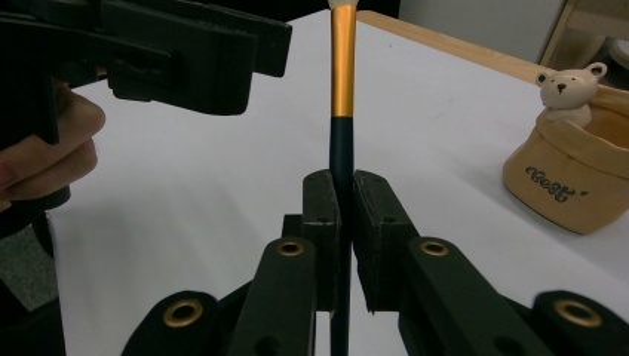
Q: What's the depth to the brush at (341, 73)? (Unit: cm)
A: 8.5cm.
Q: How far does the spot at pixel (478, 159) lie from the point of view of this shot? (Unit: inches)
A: 11.5in.
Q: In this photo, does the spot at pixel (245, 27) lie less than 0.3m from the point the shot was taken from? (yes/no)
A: Yes.
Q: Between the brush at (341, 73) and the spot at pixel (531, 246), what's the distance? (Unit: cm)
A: 21.7cm.
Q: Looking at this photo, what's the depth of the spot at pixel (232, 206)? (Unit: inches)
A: 10.8in.
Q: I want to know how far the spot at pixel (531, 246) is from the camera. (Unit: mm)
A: 226mm.
